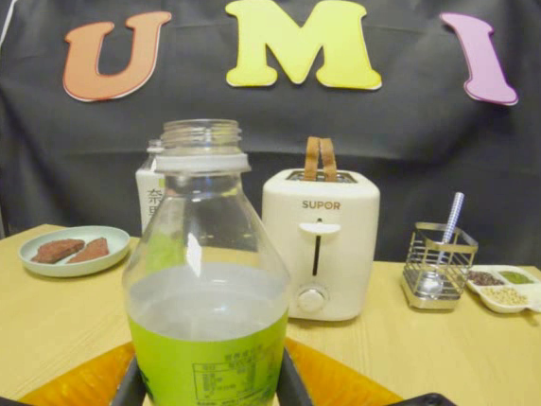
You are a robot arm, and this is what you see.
How far do you reckon the bottle @ 206,302 is from the orange mat @ 83,387? 66 mm
Of the orange mat @ 83,387 and the white toaster @ 320,250, which has the smaller depth? The orange mat
The bottle @ 206,302 is how far from the camera? 91 mm
Guess how far pixel 398,385 is from the lens. 215 mm
How much extra depth does pixel 13,198 have over pixel 341,239? 328 mm
how far past pixel 203,150 is pixel 123,122, depth-wise 483 mm
